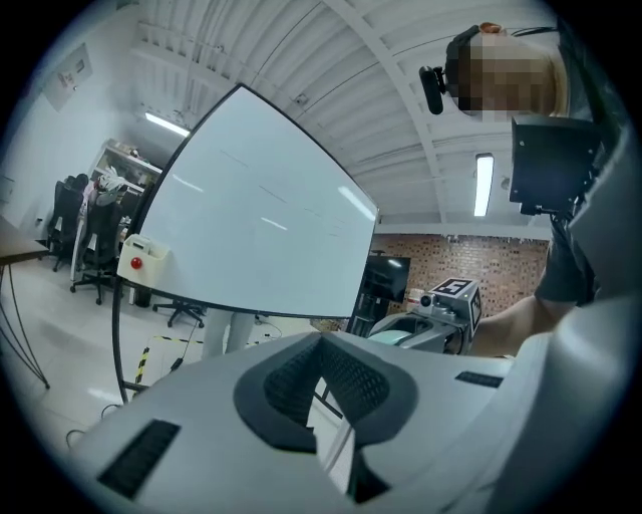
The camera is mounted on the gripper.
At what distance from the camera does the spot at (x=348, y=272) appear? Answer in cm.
I'd estimate 118.2 cm.
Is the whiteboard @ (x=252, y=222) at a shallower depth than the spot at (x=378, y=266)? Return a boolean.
True
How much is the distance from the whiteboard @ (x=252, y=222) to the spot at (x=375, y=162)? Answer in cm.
That's roughly 281.7 cm.
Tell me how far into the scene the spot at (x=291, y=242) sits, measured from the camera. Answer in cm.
Depth: 81.2 cm.
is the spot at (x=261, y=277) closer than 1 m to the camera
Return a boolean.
True
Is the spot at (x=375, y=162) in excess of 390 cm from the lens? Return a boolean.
False
